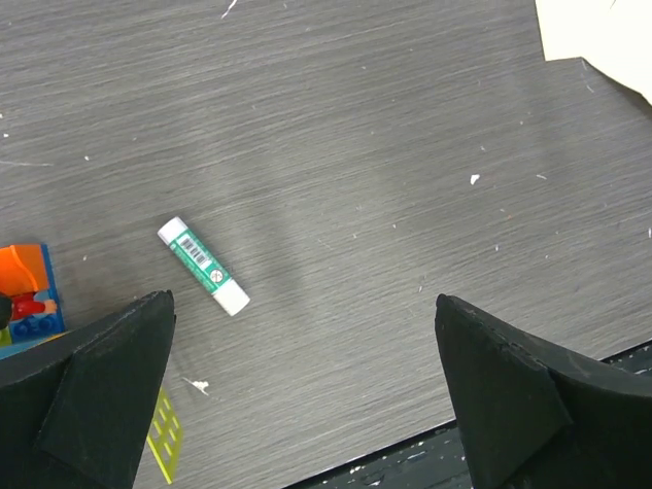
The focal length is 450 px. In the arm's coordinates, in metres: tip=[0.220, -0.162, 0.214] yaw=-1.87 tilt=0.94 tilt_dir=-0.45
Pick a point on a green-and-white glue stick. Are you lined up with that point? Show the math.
Green-and-white glue stick: pixel (204, 267)
Going straight down, the gripper lands at: (256, 285)
Offset right in the image ≈ -0.039 m
Offset up in the image ≈ 0.014 m
Image right, in the arm's axes = (cos(yaw), sin(yaw)) = (cos(-1.87), sin(-1.87)) = (-0.295, -0.956)
Image up, in the arm's axes = (-sin(yaw), cos(yaw)) = (0.956, -0.295)
Move = offset right * image right + offset up * image up = -0.039 * (-0.295, -0.956) + 0.014 * (0.956, -0.295) = (0.025, 0.033) m
Goal = tip + move = (0.220, -0.162) + (0.025, 0.033) = (0.245, -0.129) m
Distance to move = sqrt(0.025^2 + 0.033^2) = 0.041 m
Lined up (within 0.02 m)? 0.041 >= 0.02, so no
